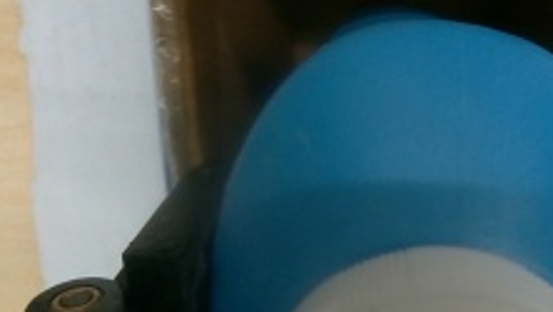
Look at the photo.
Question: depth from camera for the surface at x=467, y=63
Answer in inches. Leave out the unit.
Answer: 2.8

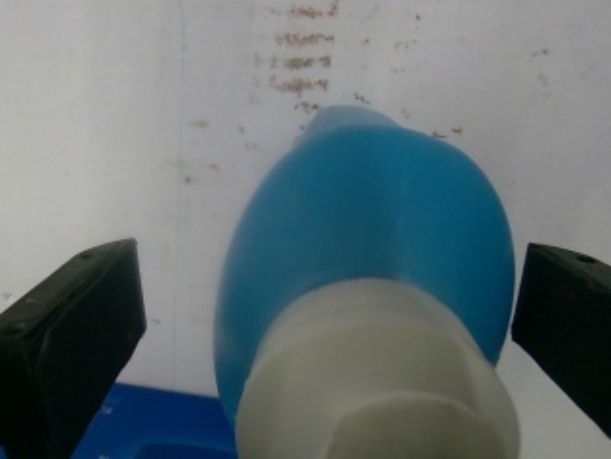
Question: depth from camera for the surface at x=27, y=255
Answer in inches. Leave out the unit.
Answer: 9.7

